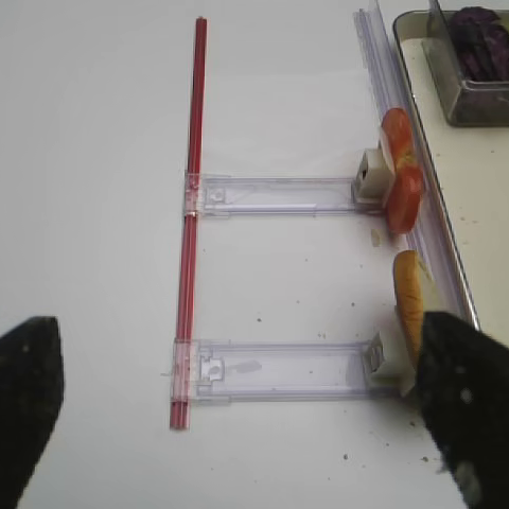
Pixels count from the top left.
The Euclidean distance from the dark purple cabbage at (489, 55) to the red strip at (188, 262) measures 12.7 inches.
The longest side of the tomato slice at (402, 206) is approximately 1.9 inches.
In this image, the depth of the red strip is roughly 14.8 inches.
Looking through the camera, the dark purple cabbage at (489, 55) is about 18.1 inches away.
